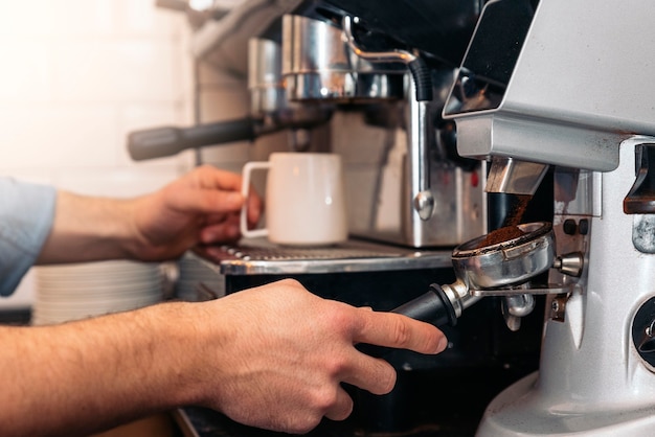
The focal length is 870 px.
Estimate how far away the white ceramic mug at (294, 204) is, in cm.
73.5
